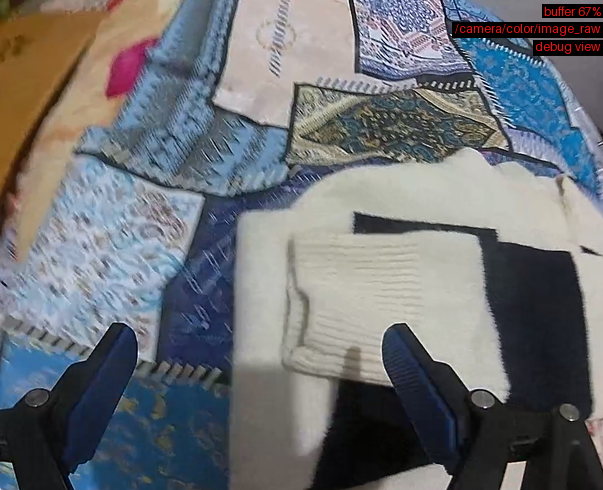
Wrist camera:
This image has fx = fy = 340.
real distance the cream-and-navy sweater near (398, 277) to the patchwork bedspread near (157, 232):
0.163m
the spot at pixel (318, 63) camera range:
0.396m
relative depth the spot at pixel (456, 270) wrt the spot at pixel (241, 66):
-0.170m
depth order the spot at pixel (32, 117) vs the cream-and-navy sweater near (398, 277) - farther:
The spot at pixel (32, 117)
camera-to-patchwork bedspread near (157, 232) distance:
0.228m
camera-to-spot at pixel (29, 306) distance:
0.173m
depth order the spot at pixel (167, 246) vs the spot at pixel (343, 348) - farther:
The spot at pixel (167, 246)
